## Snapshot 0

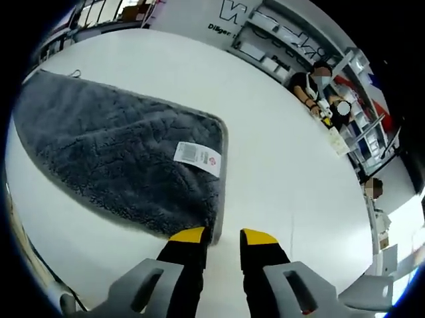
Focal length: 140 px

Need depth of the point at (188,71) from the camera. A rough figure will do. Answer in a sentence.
The distance from the camera to the point at (188,71) comes out to 29 cm.
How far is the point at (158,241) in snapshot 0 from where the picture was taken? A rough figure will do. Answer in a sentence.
The camera sees the point at (158,241) in snapshot 0 at a depth of 10 cm.
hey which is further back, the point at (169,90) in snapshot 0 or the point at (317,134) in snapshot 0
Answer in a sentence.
Checking the point at (169,90) in snapshot 0 against the point at (317,134) in snapshot 0, the farther from the camera turns out to be the point at (317,134) in snapshot 0.
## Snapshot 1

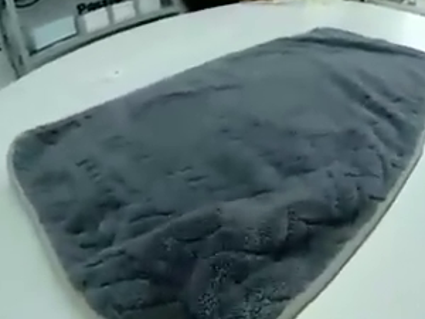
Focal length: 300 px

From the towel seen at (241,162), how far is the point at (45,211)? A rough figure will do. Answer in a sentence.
Taking depth into account, the towel seen at (241,162) and the point at (45,211) are 15 cm apart.
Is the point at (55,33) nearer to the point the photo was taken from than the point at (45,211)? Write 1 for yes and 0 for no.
0
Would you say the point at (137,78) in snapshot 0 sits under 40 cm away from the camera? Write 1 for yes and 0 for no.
1
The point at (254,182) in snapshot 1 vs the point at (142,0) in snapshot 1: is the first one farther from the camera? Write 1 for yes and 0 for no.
0
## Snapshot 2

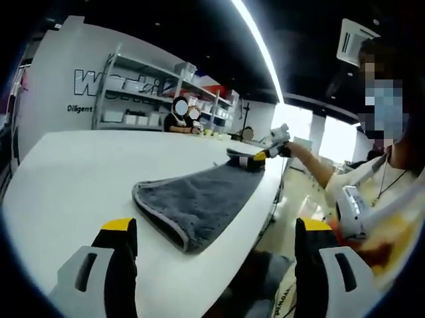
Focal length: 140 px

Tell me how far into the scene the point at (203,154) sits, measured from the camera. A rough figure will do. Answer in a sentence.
The point at (203,154) appears at a camera distance of 72 cm.
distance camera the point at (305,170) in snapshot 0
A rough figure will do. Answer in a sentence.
The depth of the point at (305,170) in snapshot 0 is 28 cm.
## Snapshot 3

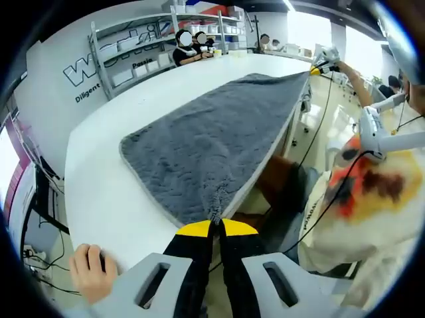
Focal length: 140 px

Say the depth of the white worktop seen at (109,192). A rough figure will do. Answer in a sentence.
The white worktop seen at (109,192) has a depth from the camera of 22 cm.
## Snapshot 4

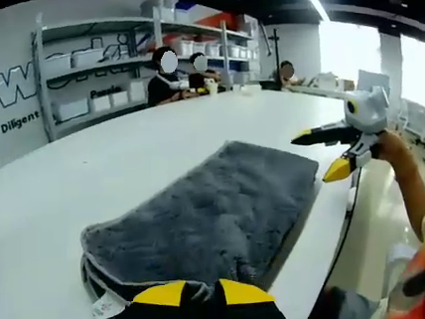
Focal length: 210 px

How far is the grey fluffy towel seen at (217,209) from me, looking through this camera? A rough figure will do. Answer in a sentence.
The z-distance from the camera to the grey fluffy towel seen at (217,209) is 24 cm.
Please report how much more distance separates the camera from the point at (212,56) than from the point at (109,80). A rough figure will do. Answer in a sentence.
With the point at (109,80) set to zero depth, the point at (212,56) sits at 79 cm.
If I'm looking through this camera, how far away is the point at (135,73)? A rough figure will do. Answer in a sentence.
The camera sees the point at (135,73) at a depth of 290 cm.
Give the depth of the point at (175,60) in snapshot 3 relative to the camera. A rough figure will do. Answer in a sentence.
The camera depth at the point at (175,60) in snapshot 3 is 149 cm.
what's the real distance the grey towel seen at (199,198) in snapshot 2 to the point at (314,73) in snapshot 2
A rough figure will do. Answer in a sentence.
The real-world distance between the grey towel seen at (199,198) in snapshot 2 and the point at (314,73) in snapshot 2 is approximately 420 cm.
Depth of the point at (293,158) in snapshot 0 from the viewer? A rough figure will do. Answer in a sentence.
The point at (293,158) in snapshot 0 has a depth from the camera of 28 cm.
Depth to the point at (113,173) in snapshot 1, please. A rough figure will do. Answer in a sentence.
In camera coordinates, the point at (113,173) in snapshot 1 has a depth of 23 cm.
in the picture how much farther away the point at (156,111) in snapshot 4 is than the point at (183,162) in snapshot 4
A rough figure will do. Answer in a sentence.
How much farther the point at (156,111) in snapshot 4 is than the point at (183,162) in snapshot 4 from the camera: 71 cm.
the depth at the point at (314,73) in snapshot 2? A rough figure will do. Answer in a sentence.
The point at (314,73) in snapshot 2 is at a depth of 251 cm.
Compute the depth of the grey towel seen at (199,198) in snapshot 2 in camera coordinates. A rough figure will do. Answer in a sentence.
The camera depth at the grey towel seen at (199,198) in snapshot 2 is 26 cm.
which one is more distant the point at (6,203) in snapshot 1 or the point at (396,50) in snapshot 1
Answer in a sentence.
Of the point at (6,203) in snapshot 1 and the point at (396,50) in snapshot 1, the one farther from the camera is the point at (396,50) in snapshot 1.
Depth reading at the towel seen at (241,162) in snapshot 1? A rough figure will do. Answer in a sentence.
The z-distance from the camera to the towel seen at (241,162) in snapshot 1 is 22 cm.
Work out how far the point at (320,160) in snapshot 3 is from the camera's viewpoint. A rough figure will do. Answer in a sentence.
The distance between the lens and the point at (320,160) in snapshot 3 is 111 cm.
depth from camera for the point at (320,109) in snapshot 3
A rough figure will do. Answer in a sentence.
The distance from the camera to the point at (320,109) in snapshot 3 is 172 cm.
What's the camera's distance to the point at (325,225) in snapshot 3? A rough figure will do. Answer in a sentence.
The estimated depth of the point at (325,225) in snapshot 3 from the camera is 24 cm.
